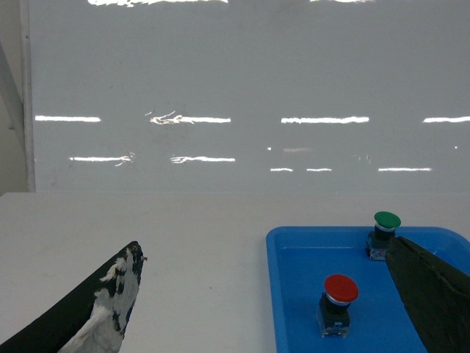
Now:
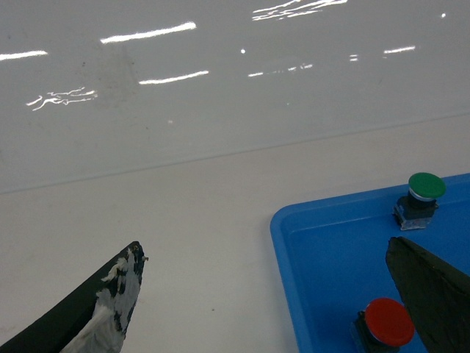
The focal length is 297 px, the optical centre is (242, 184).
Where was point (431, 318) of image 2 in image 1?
on the gripper
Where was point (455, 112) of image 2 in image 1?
[429, 193]
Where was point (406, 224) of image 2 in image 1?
[373, 253]
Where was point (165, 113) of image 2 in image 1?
[201, 155]
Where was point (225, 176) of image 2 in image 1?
[237, 208]
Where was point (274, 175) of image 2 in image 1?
[276, 212]
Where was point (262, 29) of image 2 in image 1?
[282, 108]
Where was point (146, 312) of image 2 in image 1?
[158, 283]
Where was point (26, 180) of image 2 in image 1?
[83, 186]
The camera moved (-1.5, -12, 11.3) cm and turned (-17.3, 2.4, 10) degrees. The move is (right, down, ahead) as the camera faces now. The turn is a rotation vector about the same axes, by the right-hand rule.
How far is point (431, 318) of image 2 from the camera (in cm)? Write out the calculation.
Same point in image 1: it moves with the camera, so can't triangulate
Depth by eye ≈ 8.2 cm
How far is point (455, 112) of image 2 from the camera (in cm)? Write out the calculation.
Same point in image 1: (429, 193)
Lens distortion: small
Corrected for the turn = (429, 193) rotated by (17.3, -2.4, -10) degrees = (412, 69)
Parallax in x = 412 - 455 = -43 px
Pixels from centre = 412 - 242 = 170 px
Depth = (focal length · move right - pixels from centre · move ahead) / parallax = (297 · (-1.5) - 170 · 11.3) / (-43) = (-445.5 - 1921) / (-43) = -2366.5 / (-43) = 55.0 cm
